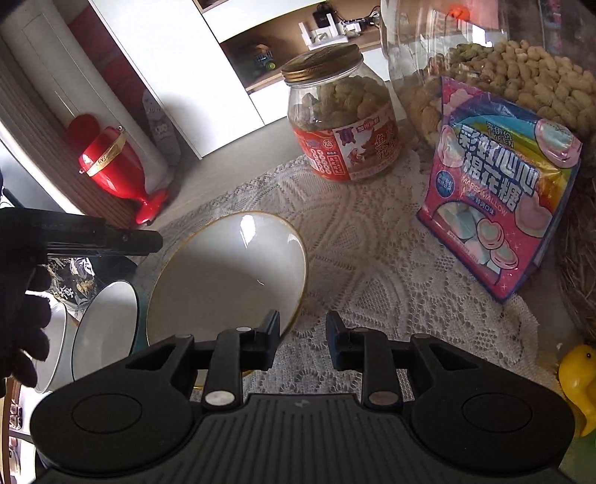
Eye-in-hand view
Is point [143, 75] further back in the scene than point [158, 149]? Reply YES or NO.
NO

Point [415, 215] is how far from the camera?
About 0.25 m from the camera.

How far off is point [455, 309] from whoever took this picture?
Point [455, 309] sits about 0.19 m away.

What's the 3D distance point [257, 76] to point [415, 215]?
approx 1.48 m

depth from camera for point [257, 76]
It's roughly 1.33 m from the lens.

What's the depth of point [155, 199] in this frame?
I'd estimate 1.35 m.

